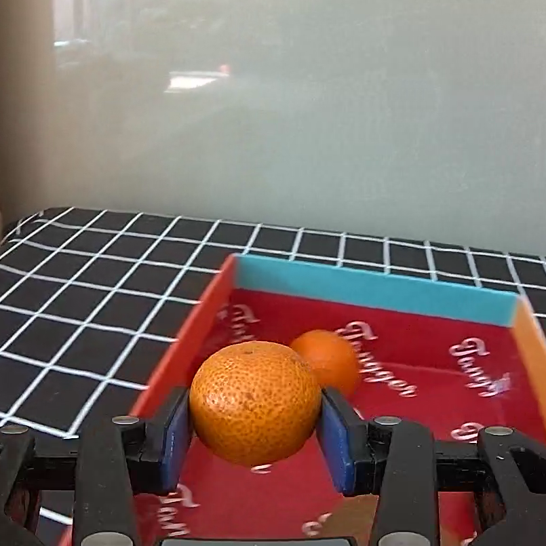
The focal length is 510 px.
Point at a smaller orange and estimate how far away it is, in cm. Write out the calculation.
Pixel: (329, 354)
Edges: (309, 331), (355, 388)
Size in pixels = sqrt((355 - 309)^2 + (388 - 331)^2) = 73 px
True size ≈ 3.9 cm
Depth = focal length * true size / size in pixels = 510 * 3.9 / 73 = 27.2 cm
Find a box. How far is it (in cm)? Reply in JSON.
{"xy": [458, 360], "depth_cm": 28.4}
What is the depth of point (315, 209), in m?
0.51
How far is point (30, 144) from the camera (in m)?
0.54
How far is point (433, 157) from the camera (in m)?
0.46
